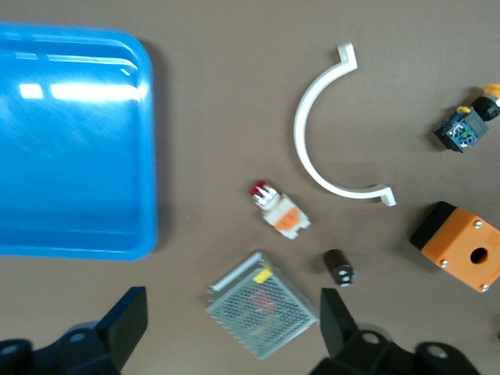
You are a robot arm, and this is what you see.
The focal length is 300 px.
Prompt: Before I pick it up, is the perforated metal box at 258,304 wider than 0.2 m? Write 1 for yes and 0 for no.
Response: 0

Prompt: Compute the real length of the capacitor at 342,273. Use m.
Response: 0.051 m

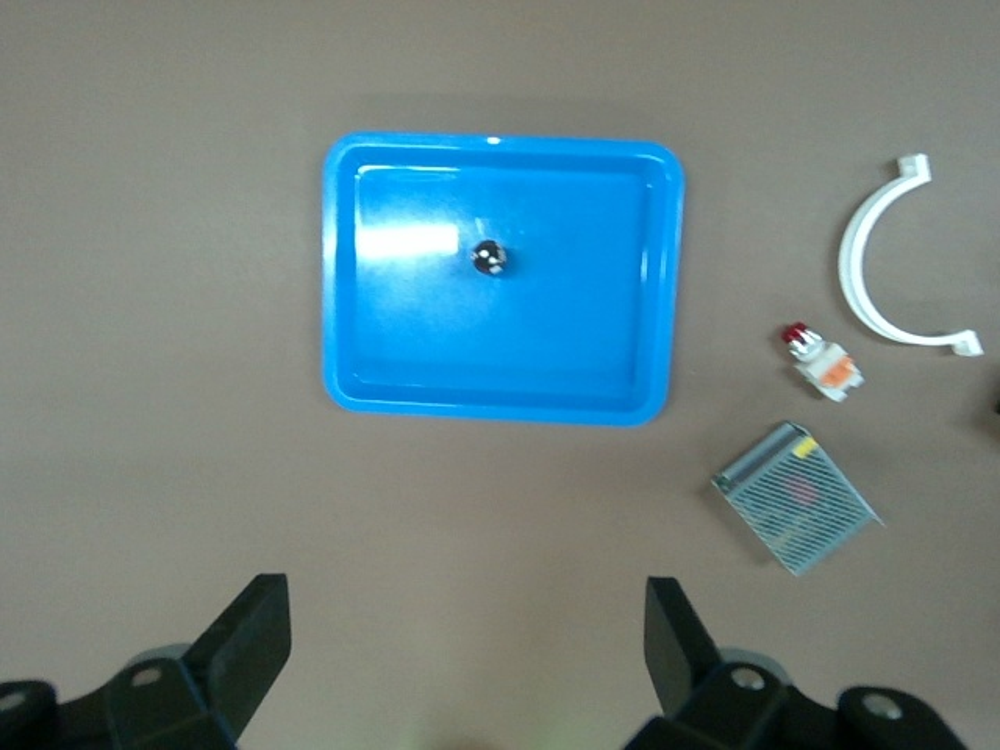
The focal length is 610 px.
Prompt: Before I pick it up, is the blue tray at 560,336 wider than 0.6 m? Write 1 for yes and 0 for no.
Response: 0

